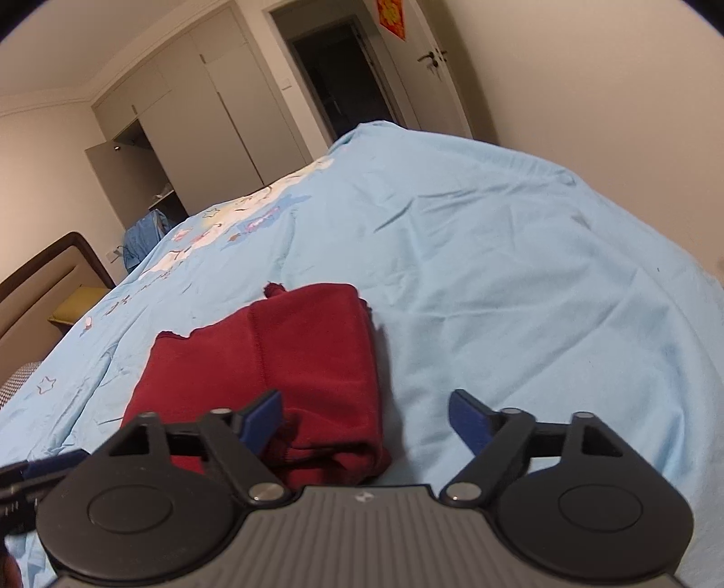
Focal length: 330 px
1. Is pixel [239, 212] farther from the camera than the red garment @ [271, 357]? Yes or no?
Yes
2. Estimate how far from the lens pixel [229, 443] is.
Roughly 0.073 metres
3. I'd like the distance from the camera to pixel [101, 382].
Roughly 0.483 metres
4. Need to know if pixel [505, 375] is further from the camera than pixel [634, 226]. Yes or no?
No
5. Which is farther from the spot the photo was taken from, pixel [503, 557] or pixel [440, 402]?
Pixel [440, 402]
